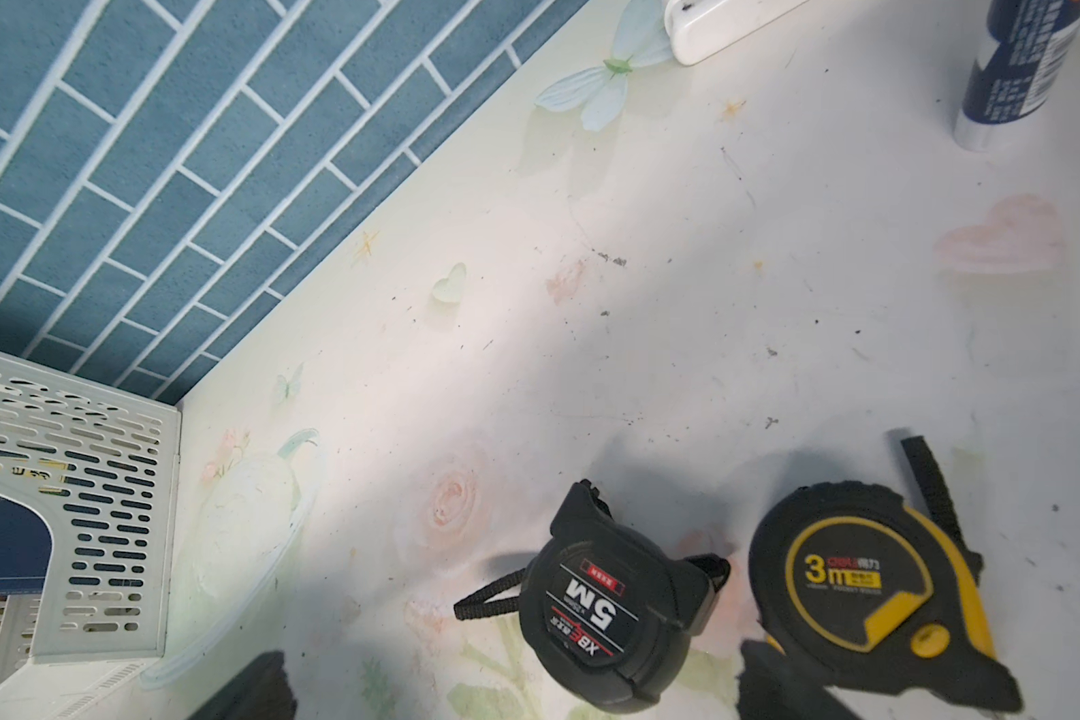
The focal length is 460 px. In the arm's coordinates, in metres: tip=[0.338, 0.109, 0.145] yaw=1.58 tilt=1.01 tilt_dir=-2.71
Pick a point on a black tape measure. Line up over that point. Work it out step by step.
Black tape measure: pixel (611, 605)
Going straight down, the gripper lands at: (648, 649)
Error right in the picture ≈ -0.012 m
Error up in the picture ≈ 0.014 m
Picture right, in the arm's axes = (cos(yaw), sin(yaw)) = (cos(1.58), sin(1.58)) = (-0.009, 1.000)
Picture up, in the arm's axes = (-sin(yaw), cos(yaw)) = (-1.000, -0.009)
Move = error right × picture right + error up × picture up = -0.012 × (-0.009, 1.000) + 0.014 × (-1.000, -0.009) = (-0.014, -0.012) m
Goal = tip + move = (0.338, 0.109) + (-0.014, -0.012) = (0.324, 0.097) m
Distance to move = √((-0.014)² + (-0.012)²) = 0.018 m
Lined up to begin with (within 0.02 m)? 0.018 < 0.02, so yes
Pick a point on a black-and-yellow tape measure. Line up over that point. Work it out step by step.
Black-and-yellow tape measure: pixel (865, 571)
Going straight down, the gripper lands at: (648, 649)
Error right in the picture ≈ 0.071 m
Error up in the picture ≈ 0.022 m
Picture right, in the arm's axes = (cos(yaw), sin(yaw)) = (cos(1.58), sin(1.58)) = (-0.009, 1.000)
Picture up, in the arm's axes = (-sin(yaw), cos(yaw)) = (-1.000, -0.009)
Move = error right × picture right + error up × picture up = 0.071 × (-0.009, 1.000) + 0.022 × (-1.000, -0.009) = (-0.023, 0.071) m
Goal = tip + move = (0.338, 0.109) + (-0.023, 0.071) = (0.315, 0.180) m
Distance to move = √((-0.023)² + 0.071²) = 0.075 m
Lined up to begin with (within 0.02 m)? 0.075 ≥ 0.02, so no
